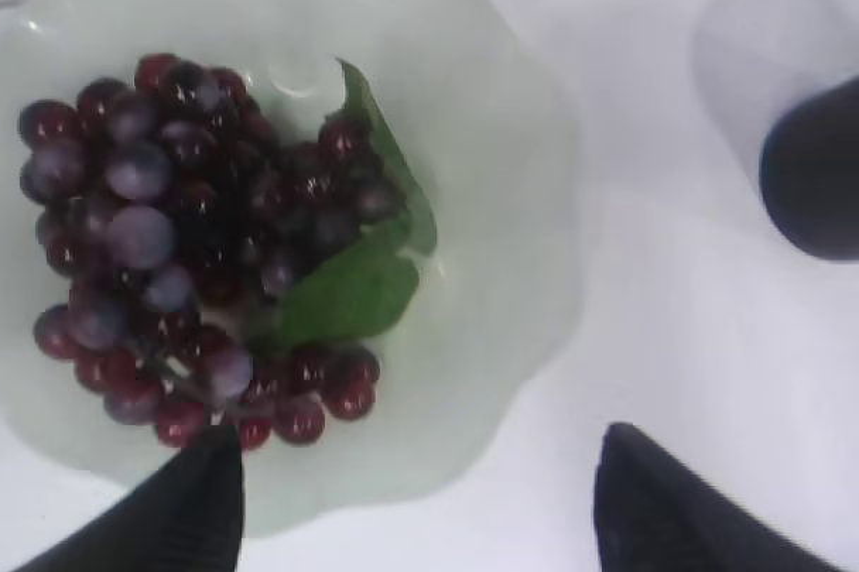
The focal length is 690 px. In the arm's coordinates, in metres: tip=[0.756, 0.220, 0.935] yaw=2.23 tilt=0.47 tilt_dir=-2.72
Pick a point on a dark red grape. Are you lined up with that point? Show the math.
Dark red grape: at (54, 339)
Going straight down, the gripper lands at: (370, 408)
Gap right in the image ≈ -0.097 m
Gap up in the image ≈ 0.025 m
Image right, in the arm's axes = (cos(yaw), sin(yaw)) = (cos(2.23), sin(2.23)) = (-0.612, 0.790)
Image up, in the arm's axes = (-sin(yaw), cos(yaw)) = (-0.790, -0.612)
Move = gap right · image right + gap up · image up = -0.097 · (-0.612, 0.790) + 0.025 · (-0.790, -0.612) = (0.040, -0.092) m
New position = tip + move = (0.756, 0.220) + (0.040, -0.092) = (0.796, 0.128) m
Distance to move = √(0.040² + (-0.092)²) = 0.100 m
Lined up (within 0.02 m)? 0.100 ≥ 0.02, so no
